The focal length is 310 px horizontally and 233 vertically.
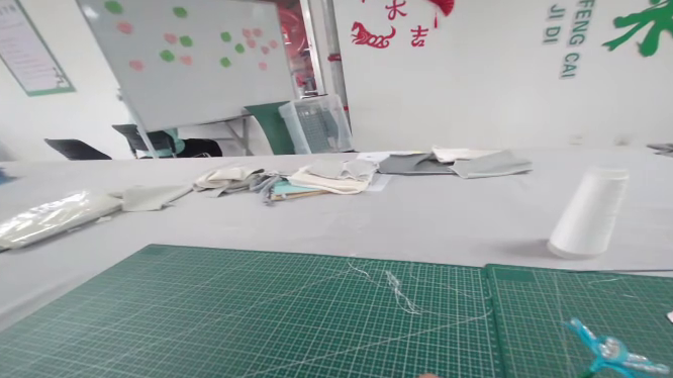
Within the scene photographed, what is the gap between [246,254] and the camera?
55.2 centimetres

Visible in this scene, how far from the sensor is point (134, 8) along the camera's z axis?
75.36 inches

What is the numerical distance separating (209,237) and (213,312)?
27.3 cm

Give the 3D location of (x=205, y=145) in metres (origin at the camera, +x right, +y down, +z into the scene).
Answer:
(-1.786, -0.774, 4.509)

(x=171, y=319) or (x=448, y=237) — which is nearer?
(x=171, y=319)

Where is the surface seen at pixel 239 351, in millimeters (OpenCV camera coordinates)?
(-107, 238, 336)

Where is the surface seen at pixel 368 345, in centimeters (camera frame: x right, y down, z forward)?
(3.5, 22.2, 31.8)

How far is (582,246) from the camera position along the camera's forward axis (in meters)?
0.42

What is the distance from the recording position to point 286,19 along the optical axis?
296.9cm

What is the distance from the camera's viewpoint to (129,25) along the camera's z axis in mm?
1960

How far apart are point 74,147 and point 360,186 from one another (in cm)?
250.8

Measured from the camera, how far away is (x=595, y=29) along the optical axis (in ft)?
7.60

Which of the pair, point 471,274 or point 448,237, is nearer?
point 471,274

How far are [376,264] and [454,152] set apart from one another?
0.62 metres

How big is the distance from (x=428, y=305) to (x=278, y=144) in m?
2.35

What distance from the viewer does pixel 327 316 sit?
36.9 centimetres

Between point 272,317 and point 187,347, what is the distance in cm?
10.1

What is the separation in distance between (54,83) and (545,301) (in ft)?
25.63

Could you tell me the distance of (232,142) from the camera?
4108mm

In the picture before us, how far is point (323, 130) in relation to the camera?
284.5 cm
